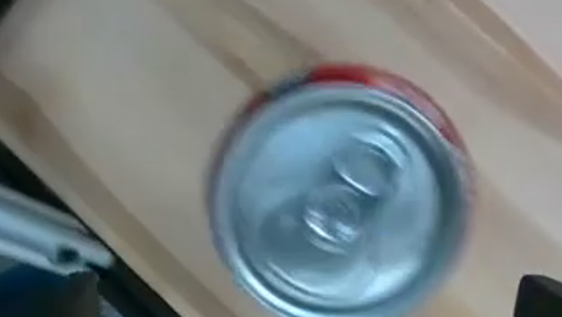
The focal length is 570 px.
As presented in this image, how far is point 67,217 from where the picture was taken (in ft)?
0.90

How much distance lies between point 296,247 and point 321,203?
12 millimetres

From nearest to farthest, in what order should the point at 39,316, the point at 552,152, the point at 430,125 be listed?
1. the point at 39,316
2. the point at 430,125
3. the point at 552,152

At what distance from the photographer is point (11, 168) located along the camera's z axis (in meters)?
0.29

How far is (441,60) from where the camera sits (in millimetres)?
250

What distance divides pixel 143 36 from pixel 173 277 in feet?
0.39

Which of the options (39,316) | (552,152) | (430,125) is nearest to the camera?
(39,316)

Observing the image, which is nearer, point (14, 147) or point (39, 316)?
point (39, 316)

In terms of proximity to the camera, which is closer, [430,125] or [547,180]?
[430,125]

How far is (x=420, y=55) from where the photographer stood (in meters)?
0.25

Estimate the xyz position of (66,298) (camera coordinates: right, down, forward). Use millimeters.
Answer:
(-35, 23, 89)

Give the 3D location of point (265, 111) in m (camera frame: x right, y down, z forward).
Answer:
(-0.004, -0.011, 0.133)

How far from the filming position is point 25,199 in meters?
0.25

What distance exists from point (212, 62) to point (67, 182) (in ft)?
0.32

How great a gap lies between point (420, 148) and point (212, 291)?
6.89 inches

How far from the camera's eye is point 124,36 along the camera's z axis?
0.27m

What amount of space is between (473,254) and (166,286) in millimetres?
147

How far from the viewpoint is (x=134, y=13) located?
0.890 feet

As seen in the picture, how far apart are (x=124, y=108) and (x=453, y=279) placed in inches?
6.85

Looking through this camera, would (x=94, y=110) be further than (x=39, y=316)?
Yes

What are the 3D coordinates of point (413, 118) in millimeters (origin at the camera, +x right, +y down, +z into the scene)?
(29, -9, 128)

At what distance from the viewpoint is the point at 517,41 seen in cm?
24.5

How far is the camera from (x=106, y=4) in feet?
0.90
